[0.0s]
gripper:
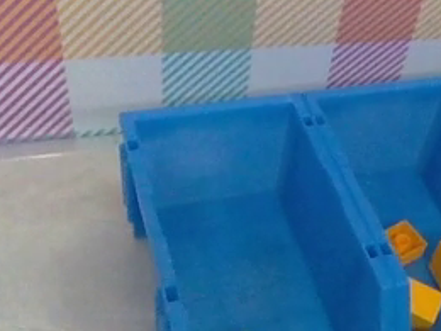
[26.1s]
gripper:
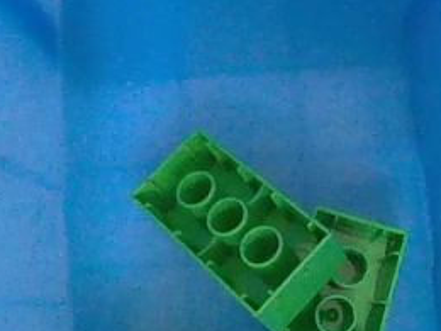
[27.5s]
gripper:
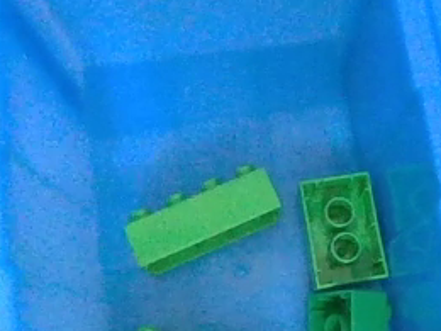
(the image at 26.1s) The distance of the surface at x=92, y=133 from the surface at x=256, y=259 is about 82 millimeters.
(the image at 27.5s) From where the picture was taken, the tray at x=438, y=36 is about 217 millimeters away.
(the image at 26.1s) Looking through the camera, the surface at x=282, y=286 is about 188 millimeters away.
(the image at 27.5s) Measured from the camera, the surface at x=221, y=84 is 326 millimeters away.
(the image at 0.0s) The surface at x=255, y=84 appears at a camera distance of 702 millimeters.
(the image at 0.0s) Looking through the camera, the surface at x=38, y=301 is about 552 millimeters away.
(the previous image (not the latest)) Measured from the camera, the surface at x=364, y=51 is 239 millimeters away.
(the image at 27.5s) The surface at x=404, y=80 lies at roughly 224 millimeters from the camera.
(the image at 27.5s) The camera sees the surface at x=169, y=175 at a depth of 320 millimeters.
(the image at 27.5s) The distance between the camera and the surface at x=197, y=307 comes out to 303 millimeters.
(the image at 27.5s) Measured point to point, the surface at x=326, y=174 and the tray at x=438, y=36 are 111 millimeters apart.
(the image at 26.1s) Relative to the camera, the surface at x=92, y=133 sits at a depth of 244 millimeters.
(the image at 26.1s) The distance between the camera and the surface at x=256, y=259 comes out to 196 millimeters.
